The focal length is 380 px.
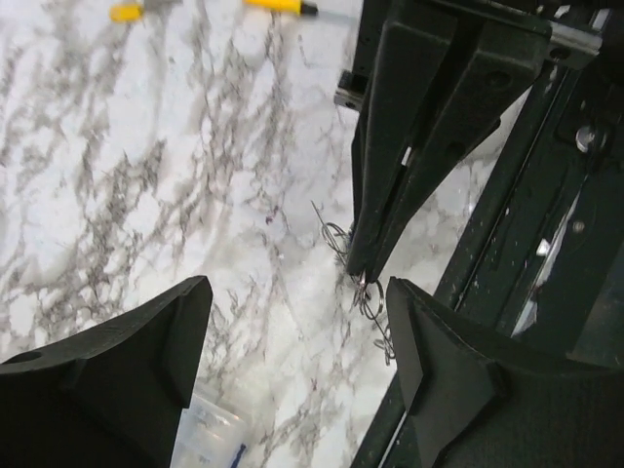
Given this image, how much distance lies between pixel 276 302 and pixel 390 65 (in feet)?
1.164

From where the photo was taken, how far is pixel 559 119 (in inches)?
16.71

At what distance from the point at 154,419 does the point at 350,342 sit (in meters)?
0.357

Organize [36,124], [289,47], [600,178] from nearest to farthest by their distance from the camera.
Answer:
1. [600,178]
2. [289,47]
3. [36,124]

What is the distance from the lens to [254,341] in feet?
1.480

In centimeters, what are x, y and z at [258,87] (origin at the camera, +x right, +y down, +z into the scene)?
(-6.9, -18.6, 46.9)

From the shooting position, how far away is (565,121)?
423mm

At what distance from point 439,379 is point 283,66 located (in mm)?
453

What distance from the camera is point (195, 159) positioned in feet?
1.553

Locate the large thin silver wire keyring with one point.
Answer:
[370, 307]

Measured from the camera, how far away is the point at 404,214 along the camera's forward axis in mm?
174

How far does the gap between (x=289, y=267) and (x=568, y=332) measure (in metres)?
0.315

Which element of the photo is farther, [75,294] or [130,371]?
[75,294]

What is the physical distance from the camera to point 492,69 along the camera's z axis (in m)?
0.121

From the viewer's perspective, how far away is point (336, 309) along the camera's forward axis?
0.442m

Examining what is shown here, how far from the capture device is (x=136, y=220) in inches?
18.84

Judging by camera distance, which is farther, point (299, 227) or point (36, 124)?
point (36, 124)

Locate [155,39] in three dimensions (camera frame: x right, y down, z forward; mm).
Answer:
(-207, -258, 490)
